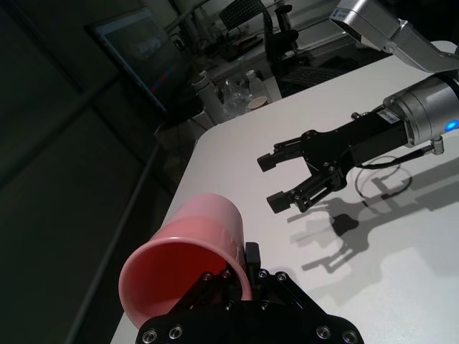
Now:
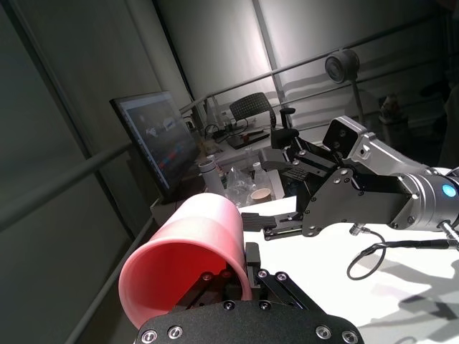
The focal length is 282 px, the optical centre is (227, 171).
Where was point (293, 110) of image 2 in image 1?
[290, 7]
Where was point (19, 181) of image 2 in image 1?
[21, 127]
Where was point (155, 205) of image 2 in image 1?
[159, 131]
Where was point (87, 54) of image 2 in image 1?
out of view
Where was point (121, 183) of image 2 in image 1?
[121, 115]
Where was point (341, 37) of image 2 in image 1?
out of view
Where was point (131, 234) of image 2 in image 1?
[142, 162]
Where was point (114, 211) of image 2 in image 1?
[121, 143]
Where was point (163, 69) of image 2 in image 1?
out of view
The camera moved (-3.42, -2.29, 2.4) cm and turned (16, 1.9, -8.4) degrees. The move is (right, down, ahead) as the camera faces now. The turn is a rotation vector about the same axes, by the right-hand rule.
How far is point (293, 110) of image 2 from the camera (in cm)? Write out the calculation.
In image 1: (290, 7)
Lens distortion: small
With the camera's turn undone = (290, 7) rotated by (-16, -1.9, 8.4) degrees = (289, 109)
Parallax in x = 289 - 293 = -4 px, too small to triangulate
Depth by eye: about 281.5 cm
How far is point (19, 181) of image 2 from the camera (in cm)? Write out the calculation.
In image 1: (21, 127)
Lens distortion: small
With the camera's turn undone = (21, 127) rotated by (-16, -1.9, 8.4) degrees = (13, 175)
Parallax in x = 13 - 19 = -6 px, too small to triangulate
Depth by eye: about 90.4 cm
